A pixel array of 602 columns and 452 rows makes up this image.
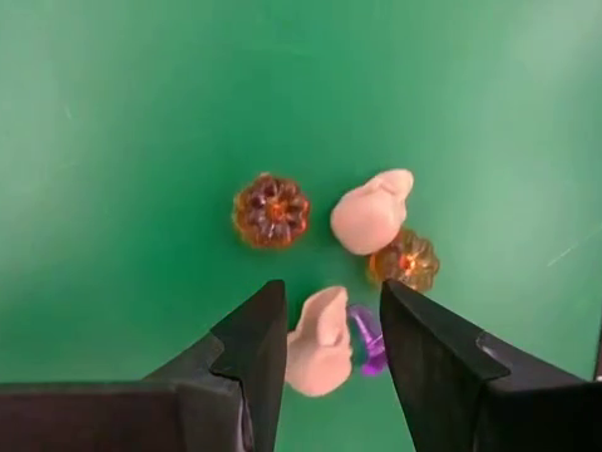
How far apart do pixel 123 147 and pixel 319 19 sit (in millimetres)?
76

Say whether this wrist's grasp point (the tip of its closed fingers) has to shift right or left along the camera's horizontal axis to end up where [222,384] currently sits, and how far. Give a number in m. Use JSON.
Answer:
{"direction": "left", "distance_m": 0.020}

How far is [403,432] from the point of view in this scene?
5.87 inches

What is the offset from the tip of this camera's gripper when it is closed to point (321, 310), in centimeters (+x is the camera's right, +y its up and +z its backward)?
(-0.3, -0.5, -1.0)

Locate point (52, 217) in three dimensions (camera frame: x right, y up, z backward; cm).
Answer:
(-6.5, 0.2, -10.4)

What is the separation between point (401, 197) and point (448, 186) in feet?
0.129

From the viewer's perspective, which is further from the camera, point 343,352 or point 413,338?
point 343,352

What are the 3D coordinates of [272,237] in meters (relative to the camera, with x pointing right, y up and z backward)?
(-0.008, -0.004, -0.120)

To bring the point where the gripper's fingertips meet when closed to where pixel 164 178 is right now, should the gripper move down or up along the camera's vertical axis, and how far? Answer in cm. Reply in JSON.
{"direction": "up", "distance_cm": 3.3}

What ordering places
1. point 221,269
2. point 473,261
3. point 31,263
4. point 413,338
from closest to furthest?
point 413,338 → point 31,263 → point 221,269 → point 473,261

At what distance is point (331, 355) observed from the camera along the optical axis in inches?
4.68

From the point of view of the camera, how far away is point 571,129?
0.638ft

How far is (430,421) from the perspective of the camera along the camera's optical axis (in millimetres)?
75

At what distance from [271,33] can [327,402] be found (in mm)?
123

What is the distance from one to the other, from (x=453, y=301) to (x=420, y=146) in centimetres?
6.4

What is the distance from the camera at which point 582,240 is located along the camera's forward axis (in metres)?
0.199

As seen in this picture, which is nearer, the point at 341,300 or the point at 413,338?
the point at 413,338

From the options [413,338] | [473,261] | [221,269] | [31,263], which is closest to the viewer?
[413,338]

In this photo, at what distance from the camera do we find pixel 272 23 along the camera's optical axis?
5.06 inches

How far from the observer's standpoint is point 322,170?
0.138m

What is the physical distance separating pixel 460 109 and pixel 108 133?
0.131m

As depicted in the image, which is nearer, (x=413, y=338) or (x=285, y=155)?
(x=413, y=338)

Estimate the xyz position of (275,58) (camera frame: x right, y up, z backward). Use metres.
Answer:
(-0.008, 0.054, -0.130)

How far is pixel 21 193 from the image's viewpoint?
101 millimetres

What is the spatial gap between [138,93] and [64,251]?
1.87 inches

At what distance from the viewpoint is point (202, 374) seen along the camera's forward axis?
0.060 meters

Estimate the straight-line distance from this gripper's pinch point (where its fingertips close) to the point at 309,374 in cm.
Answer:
2.5
